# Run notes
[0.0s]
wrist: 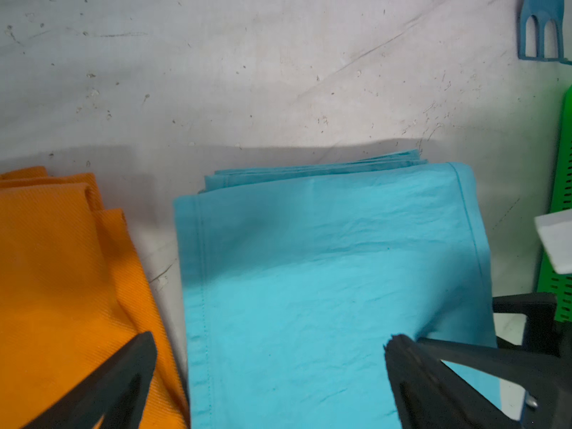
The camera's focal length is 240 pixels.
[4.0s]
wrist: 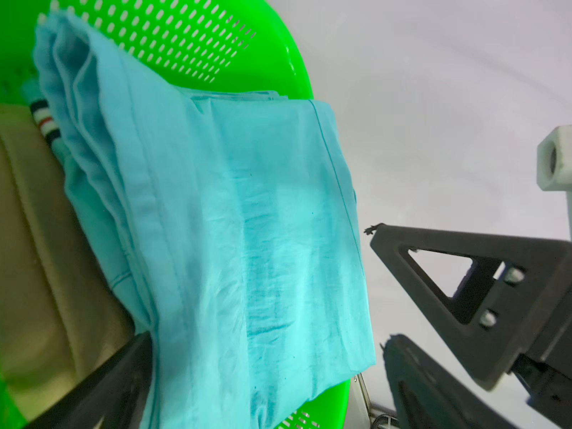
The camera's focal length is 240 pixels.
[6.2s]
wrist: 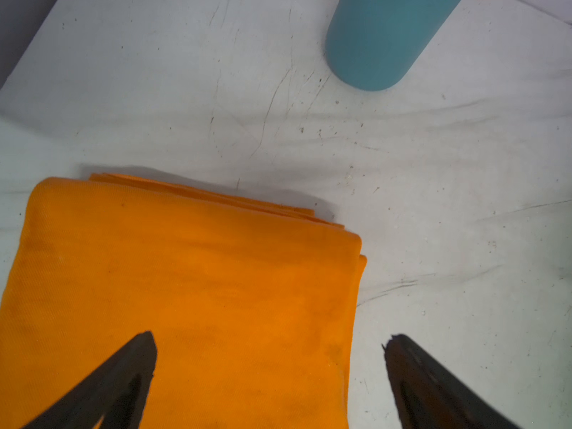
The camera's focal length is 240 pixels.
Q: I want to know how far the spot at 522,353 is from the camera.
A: approx. 10.1 in
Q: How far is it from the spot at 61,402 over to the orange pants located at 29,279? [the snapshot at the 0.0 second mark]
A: approx. 3.7 in
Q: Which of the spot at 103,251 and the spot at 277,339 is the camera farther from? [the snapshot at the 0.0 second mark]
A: the spot at 277,339
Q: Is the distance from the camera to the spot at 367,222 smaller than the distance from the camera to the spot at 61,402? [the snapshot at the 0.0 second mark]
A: no
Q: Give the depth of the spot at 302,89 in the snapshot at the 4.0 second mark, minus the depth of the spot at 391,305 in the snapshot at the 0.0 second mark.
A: 3.1 in
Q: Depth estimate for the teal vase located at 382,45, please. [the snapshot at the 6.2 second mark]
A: approx. 8.7 in
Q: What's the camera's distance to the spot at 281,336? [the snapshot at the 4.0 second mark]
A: approx. 6.5 in
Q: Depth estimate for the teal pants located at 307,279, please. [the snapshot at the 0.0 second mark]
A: approx. 6.6 in
